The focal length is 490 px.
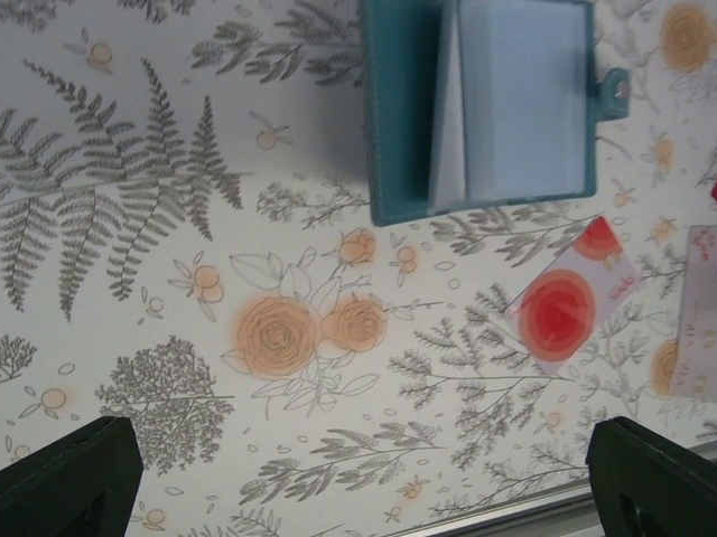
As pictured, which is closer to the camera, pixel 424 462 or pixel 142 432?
pixel 142 432

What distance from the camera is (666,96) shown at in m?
0.285

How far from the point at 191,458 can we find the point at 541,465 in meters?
0.202

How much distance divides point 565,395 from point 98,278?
260mm

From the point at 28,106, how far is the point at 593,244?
286mm

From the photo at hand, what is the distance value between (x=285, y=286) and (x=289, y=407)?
0.060 metres

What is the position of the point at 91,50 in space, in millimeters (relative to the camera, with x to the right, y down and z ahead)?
(-107, -87, 192)

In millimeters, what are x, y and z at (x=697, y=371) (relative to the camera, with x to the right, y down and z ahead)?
(226, 69, 321)

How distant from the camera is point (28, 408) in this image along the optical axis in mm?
202

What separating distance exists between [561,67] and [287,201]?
0.513ft

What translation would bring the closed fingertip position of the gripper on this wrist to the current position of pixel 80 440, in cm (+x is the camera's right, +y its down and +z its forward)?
(-4.7, -0.6, -1.6)

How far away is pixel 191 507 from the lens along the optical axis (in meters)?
0.229

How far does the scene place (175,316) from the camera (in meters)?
0.215

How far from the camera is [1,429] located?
7.85 inches

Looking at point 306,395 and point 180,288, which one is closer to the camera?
point 180,288

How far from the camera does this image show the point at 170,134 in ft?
0.673

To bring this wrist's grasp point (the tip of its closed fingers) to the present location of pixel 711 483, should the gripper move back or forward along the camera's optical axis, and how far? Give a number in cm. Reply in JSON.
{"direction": "back", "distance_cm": 3.0}

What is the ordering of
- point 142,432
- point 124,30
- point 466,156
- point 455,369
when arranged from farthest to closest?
point 455,369, point 466,156, point 142,432, point 124,30

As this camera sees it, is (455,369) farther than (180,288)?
Yes

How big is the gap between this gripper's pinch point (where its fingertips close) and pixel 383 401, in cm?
16.2

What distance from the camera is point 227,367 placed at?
226mm

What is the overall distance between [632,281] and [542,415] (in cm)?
9.8

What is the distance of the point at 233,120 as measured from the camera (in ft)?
0.696

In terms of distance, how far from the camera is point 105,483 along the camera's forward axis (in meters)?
0.084

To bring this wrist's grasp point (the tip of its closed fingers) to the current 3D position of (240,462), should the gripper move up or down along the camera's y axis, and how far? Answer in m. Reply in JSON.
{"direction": "down", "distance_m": 0.060}

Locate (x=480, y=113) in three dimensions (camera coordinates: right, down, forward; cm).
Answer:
(5.9, -7.6, 23.6)

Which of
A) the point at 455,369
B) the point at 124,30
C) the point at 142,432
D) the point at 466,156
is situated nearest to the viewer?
the point at 124,30
